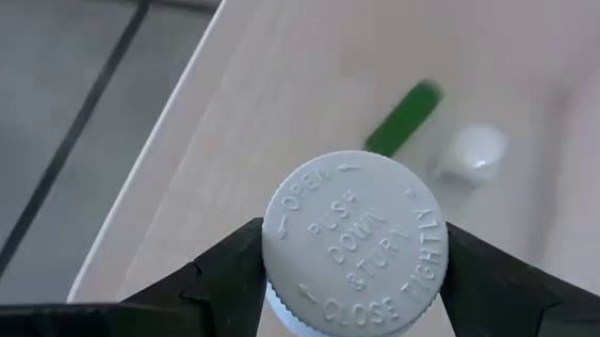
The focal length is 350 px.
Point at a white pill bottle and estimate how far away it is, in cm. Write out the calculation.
Pixel: (354, 245)
Edge pixels: (263, 217), (444, 274)
Span in pixels = √((444 - 263)² + (274 - 217)²) = 190 px
Physical span ≈ 5.1 cm
Distance = focal length · physical span / span in pixels = 350 · 5.1 / 190 = 9.4 cm
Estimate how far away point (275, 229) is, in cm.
9.6
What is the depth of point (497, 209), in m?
0.352
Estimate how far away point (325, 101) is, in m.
0.403
